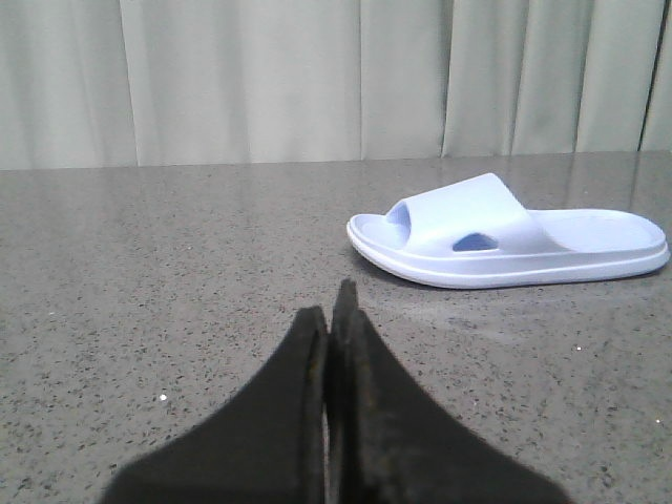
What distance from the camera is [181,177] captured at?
669mm

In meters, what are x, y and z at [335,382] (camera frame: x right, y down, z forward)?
(0.000, 0.032, 0.107)

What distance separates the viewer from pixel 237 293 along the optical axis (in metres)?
0.361

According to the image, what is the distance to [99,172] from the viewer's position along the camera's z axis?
2.316 feet

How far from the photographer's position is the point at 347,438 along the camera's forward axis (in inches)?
3.44

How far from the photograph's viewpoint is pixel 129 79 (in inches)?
26.92

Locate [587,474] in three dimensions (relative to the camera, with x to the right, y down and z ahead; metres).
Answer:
(0.101, 0.099, 0.208)

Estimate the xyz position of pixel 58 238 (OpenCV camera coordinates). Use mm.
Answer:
(-253, 9, 471)

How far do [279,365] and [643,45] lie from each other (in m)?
0.789

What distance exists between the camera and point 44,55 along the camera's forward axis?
0.664 metres

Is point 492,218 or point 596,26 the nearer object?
point 492,218

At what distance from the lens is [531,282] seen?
35.8 cm

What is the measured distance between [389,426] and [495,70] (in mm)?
705

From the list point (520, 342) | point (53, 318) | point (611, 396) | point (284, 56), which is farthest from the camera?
point (284, 56)

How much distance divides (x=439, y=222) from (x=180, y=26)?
47.7 centimetres

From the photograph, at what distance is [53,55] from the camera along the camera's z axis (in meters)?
0.665

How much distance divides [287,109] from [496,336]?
0.497m

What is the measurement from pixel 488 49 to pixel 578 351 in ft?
1.671

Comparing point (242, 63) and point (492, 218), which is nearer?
point (492, 218)

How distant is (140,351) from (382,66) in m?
0.517

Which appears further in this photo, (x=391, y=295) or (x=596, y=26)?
(x=596, y=26)

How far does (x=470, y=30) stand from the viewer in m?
0.673

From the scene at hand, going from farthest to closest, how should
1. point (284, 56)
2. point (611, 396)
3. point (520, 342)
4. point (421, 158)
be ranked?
point (421, 158) → point (284, 56) → point (520, 342) → point (611, 396)
